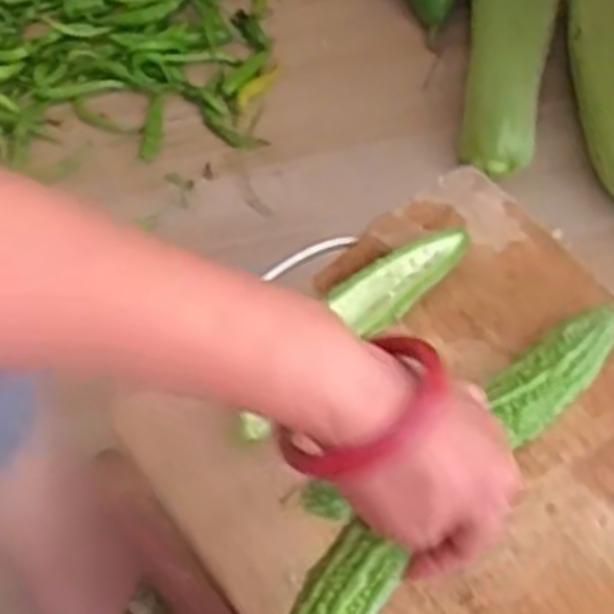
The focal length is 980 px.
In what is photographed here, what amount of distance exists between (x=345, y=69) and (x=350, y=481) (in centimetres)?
71.2

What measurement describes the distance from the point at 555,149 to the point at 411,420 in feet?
2.062

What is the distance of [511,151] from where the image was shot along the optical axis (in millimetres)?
897

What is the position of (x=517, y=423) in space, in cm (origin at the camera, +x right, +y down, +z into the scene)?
(11.6, 6.4, 54.1)

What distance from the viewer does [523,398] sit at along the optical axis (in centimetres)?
54.5

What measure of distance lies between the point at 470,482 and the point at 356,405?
58 millimetres

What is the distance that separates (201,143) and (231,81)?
3.16 inches

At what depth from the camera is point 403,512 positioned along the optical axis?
0.383 meters

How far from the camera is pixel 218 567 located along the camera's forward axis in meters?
0.514

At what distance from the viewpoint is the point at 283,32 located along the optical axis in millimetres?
1043

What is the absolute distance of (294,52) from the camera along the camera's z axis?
1.028 metres

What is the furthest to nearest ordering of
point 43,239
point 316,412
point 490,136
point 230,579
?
point 490,136 → point 230,579 → point 316,412 → point 43,239

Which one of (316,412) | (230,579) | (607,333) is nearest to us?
(316,412)

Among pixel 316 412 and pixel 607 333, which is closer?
pixel 316 412

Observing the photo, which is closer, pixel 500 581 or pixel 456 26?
pixel 500 581

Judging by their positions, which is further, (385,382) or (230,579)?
(230,579)

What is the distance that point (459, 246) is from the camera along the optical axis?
60.1 cm

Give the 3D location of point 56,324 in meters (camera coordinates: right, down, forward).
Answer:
(-0.085, 0.006, 0.330)

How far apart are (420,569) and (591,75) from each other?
0.643 meters

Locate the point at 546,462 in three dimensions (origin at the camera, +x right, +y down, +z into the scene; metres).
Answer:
(0.134, 0.087, 0.551)

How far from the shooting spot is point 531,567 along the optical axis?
521 millimetres

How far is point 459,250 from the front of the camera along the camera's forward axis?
0.600 m
